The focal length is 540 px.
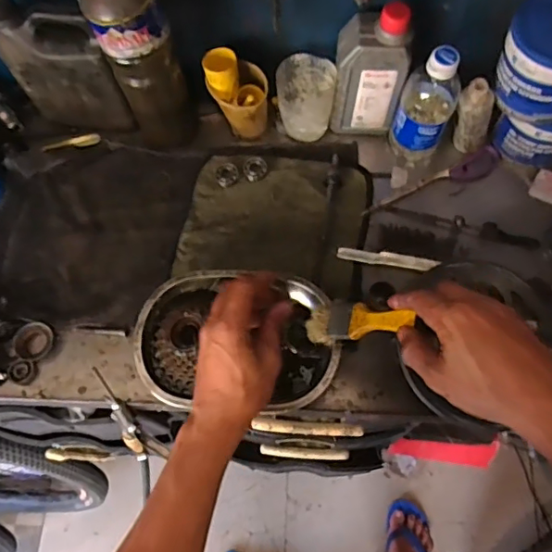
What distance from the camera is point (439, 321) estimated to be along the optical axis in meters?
0.398

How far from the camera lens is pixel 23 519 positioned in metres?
1.347

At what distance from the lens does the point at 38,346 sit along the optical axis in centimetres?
62.0

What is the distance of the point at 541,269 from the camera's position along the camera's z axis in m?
0.653

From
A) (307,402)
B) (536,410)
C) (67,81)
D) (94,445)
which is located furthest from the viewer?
(94,445)

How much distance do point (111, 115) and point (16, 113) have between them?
157 millimetres

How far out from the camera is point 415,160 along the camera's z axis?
0.706 m

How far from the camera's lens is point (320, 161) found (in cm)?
69.6

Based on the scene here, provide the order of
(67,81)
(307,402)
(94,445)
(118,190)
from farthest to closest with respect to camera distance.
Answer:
1. (94,445)
2. (118,190)
3. (67,81)
4. (307,402)

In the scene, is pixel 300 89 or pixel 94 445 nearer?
pixel 300 89

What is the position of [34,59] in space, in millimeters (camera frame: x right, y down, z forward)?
(-274, -245, 611)

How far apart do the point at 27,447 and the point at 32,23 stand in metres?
0.657

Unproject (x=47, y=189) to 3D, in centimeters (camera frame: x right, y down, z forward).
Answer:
(-29.7, -11.3, 70.1)

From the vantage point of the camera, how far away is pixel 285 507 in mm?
1333

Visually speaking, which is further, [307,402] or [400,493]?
[400,493]

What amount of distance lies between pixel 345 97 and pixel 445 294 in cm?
32.7

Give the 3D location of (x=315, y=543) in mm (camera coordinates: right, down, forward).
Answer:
(96, 649, 1308)

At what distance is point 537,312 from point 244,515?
0.988 m

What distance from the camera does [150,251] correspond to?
2.202 feet

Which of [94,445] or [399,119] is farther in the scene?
[94,445]

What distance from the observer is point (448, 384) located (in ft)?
1.296

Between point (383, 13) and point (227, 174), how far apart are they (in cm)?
26.2

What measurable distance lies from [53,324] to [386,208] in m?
0.425
